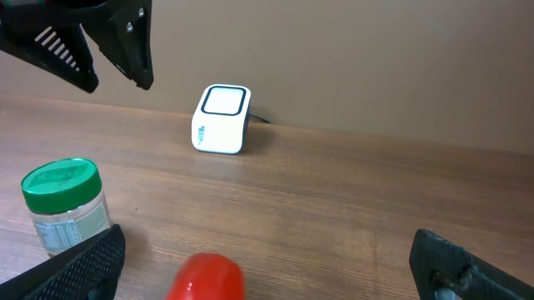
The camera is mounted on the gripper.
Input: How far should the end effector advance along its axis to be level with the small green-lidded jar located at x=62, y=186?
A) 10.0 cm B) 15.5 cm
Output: B
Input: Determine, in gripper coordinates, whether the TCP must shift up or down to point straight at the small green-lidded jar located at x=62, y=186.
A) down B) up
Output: A
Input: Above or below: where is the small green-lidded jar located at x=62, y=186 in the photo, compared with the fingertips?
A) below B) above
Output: B
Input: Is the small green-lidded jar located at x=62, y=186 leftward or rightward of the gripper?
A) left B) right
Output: A
